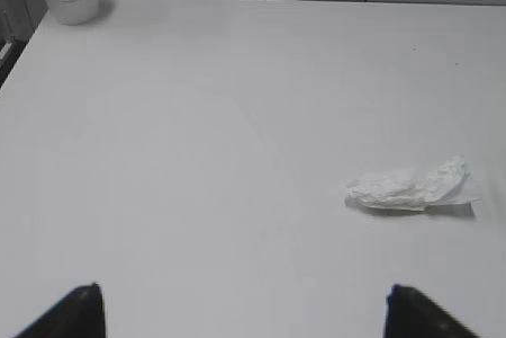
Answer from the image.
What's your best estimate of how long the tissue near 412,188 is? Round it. 10 cm
